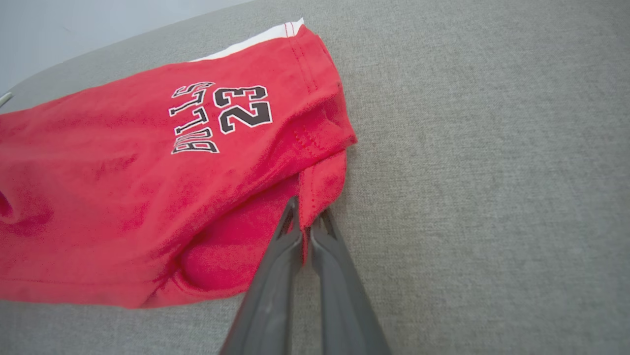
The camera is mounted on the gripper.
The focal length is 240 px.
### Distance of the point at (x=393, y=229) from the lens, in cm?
Approx. 10.3 centimeters

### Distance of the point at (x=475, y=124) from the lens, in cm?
Approx. 11.8 centimeters

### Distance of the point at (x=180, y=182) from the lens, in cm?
Approx. 11.7 centimeters

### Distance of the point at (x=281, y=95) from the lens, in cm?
Approx. 13.5 centimeters

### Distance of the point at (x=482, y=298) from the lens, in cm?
Approx. 8.6 centimeters

